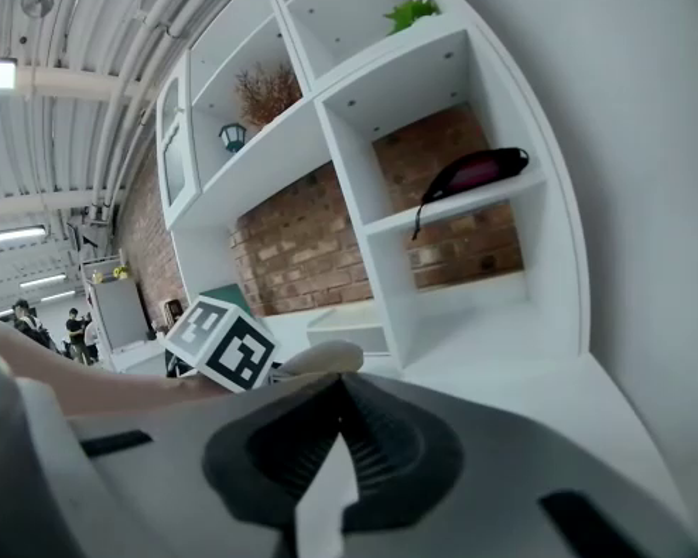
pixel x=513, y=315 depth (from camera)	367 mm
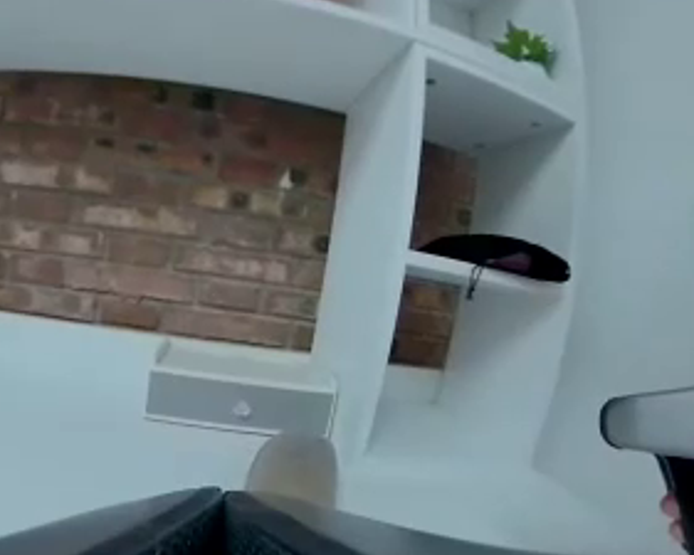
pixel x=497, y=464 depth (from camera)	502 mm
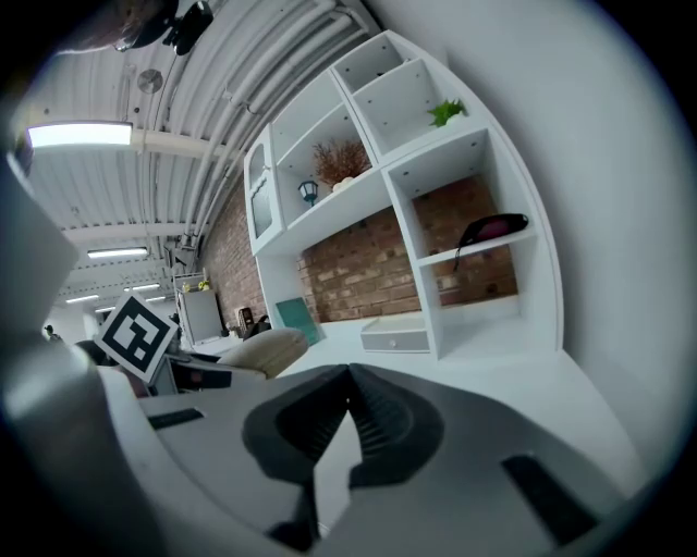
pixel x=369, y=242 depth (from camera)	744 mm
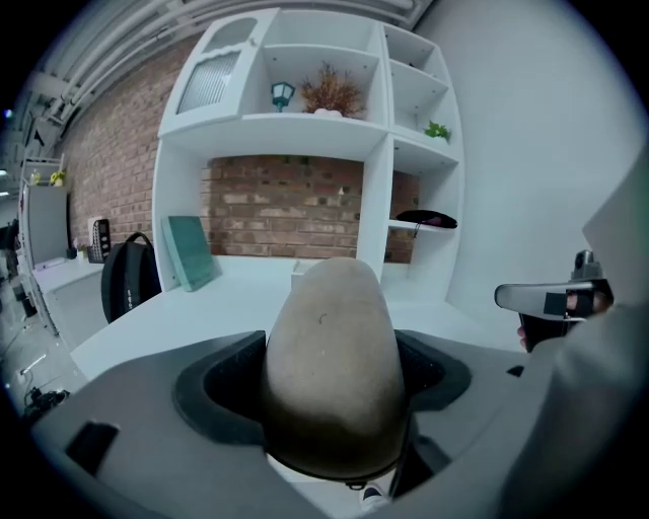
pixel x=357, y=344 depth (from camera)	61 mm
